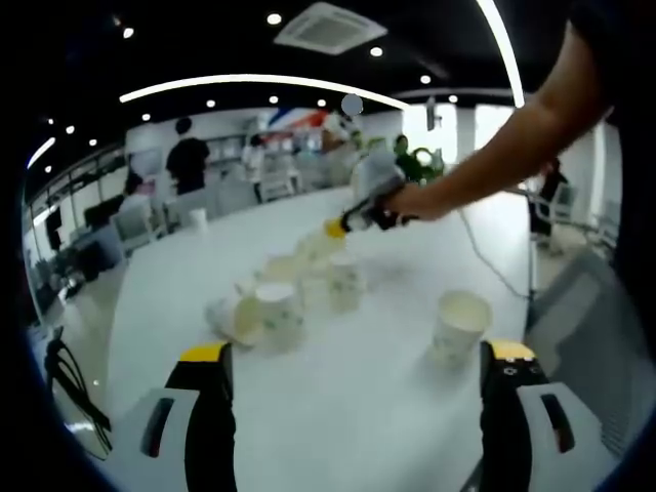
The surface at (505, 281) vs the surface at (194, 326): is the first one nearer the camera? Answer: No.
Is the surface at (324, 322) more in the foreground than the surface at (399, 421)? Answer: No.
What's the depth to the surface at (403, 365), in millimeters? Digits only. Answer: 254
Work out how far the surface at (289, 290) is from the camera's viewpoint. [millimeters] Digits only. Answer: 279
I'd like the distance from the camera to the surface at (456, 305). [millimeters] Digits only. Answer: 247
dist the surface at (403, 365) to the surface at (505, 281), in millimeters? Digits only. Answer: 336
